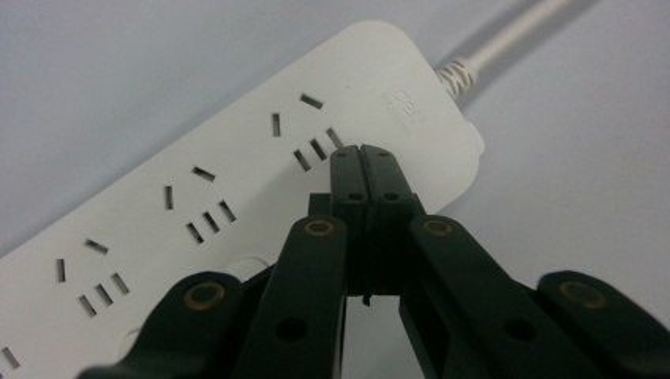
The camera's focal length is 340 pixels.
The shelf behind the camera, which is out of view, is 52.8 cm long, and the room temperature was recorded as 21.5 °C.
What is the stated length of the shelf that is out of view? 52.8 cm
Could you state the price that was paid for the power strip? The price of the power strip cannot be determined from the photo.
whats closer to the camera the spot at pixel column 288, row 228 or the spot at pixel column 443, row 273 the spot at pixel column 443, row 273
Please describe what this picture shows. The picture shows a black robotic gripper positioned above a white power strip with several sockets, which lies on a pale, plain surface.
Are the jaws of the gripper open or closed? The jaws of the gripper are closed.
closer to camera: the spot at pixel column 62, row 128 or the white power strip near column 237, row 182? the white power strip near column 237, row 182
